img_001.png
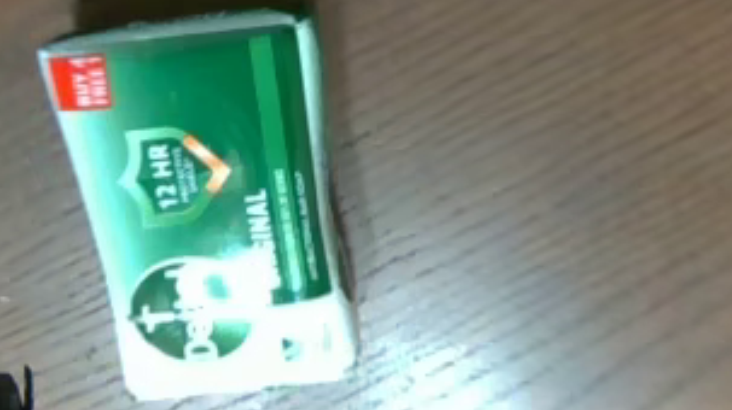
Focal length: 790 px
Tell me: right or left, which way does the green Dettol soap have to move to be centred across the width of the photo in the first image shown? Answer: right
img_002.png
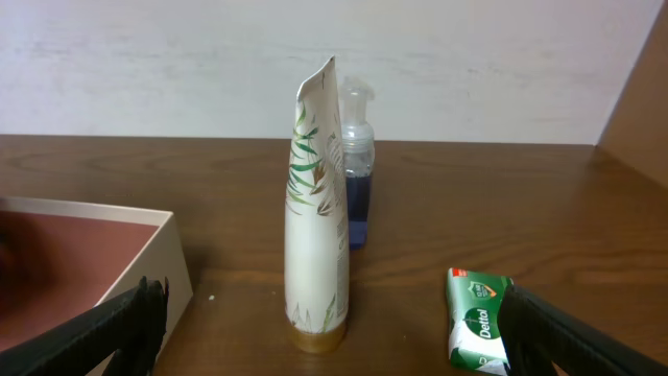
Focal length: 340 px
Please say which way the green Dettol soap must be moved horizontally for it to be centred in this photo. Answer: left
